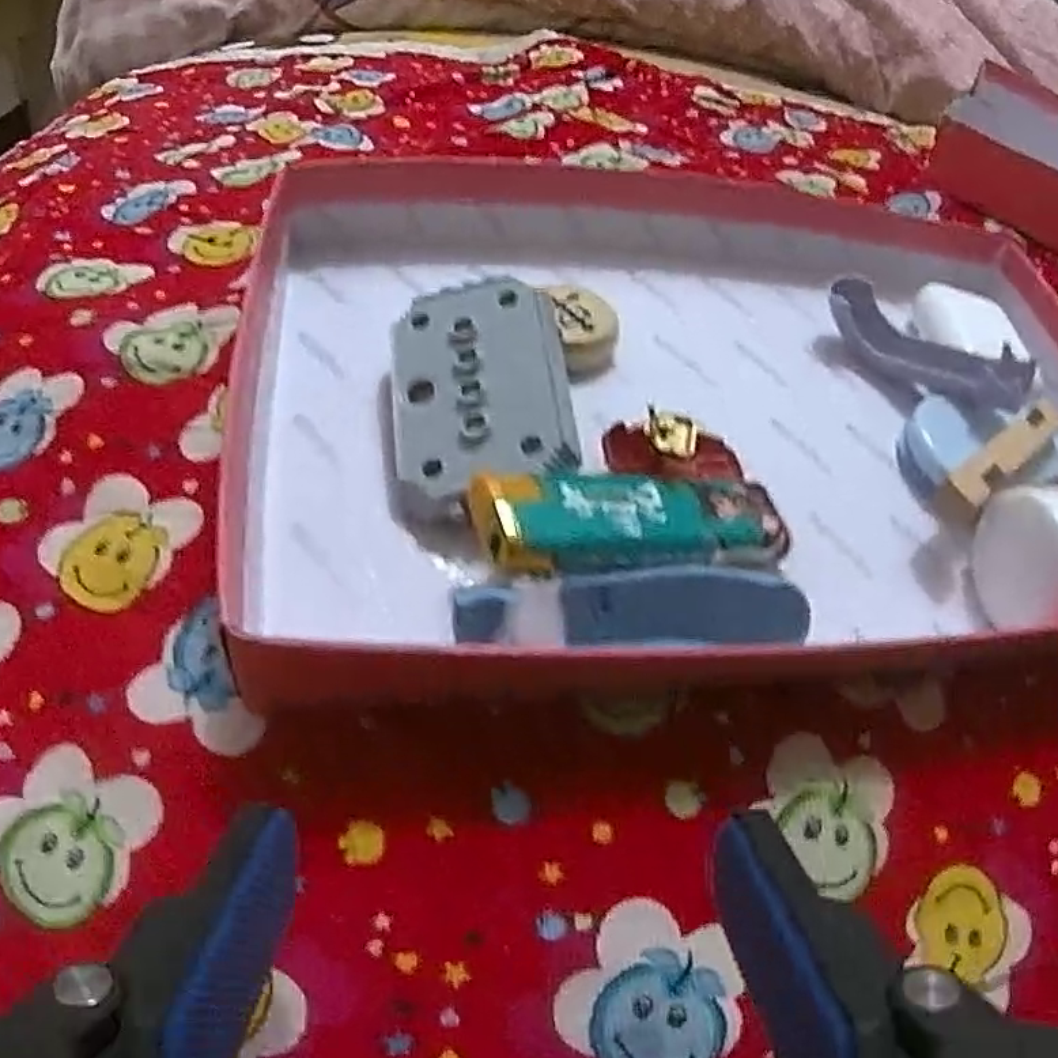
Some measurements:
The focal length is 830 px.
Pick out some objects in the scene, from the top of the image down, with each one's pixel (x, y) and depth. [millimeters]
1. gray plastic block: [479, 382]; 191 mm
2. blue plastic object: [677, 604]; 178 mm

